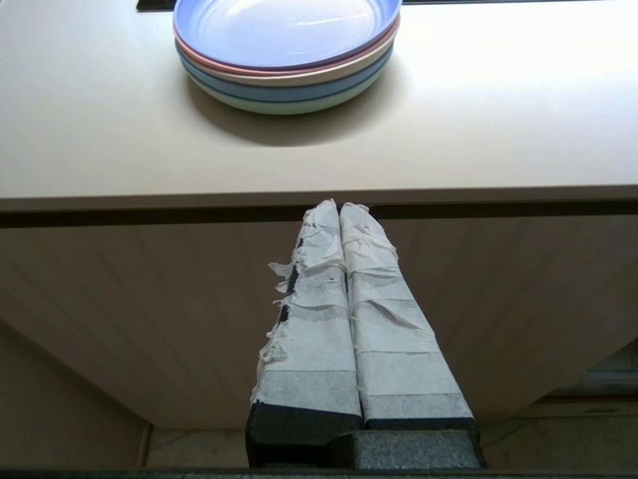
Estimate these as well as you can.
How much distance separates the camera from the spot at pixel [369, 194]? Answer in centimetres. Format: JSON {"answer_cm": 31.5}
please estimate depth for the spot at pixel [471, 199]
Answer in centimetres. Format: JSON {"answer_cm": 32.1}
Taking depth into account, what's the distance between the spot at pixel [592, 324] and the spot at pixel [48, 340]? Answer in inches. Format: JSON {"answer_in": 26.7}
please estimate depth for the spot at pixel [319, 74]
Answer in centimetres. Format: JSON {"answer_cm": 31.4}
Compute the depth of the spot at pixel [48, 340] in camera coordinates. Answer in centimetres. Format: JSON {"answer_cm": 52.7}
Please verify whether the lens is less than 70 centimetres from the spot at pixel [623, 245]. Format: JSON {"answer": true}
